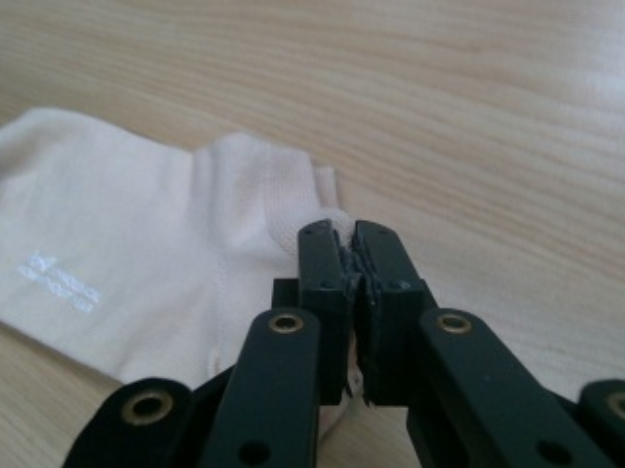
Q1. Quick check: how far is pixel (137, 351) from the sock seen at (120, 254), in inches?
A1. 1.7 in.

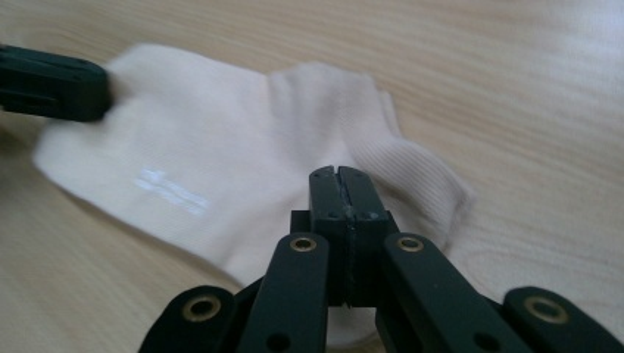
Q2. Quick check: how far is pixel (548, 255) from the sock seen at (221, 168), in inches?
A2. 4.6 in.

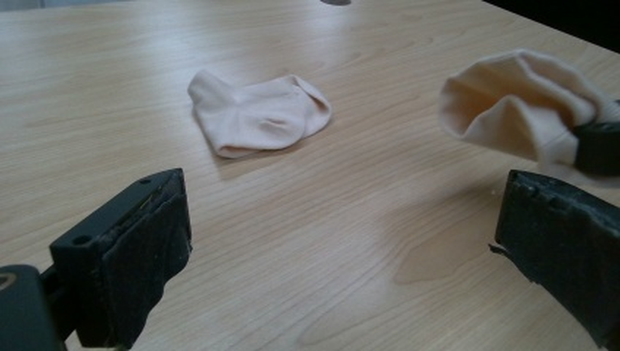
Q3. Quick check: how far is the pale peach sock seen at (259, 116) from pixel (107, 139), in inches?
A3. 4.2 in.

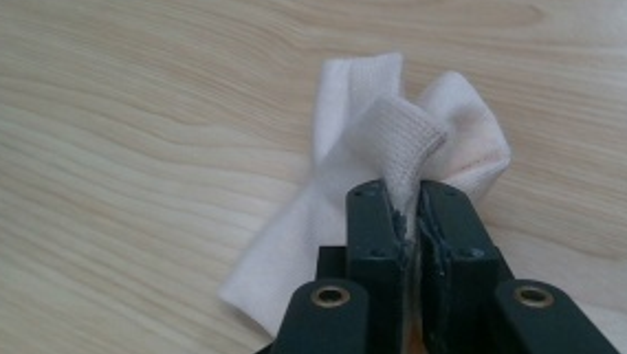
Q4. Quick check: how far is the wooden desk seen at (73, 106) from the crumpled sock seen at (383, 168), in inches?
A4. 7.1 in.

